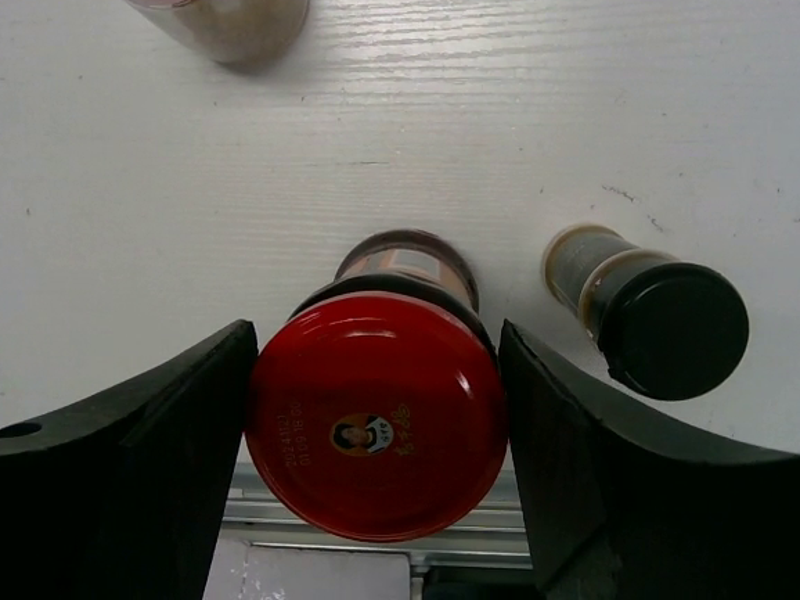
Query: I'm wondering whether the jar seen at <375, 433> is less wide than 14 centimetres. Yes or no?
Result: yes
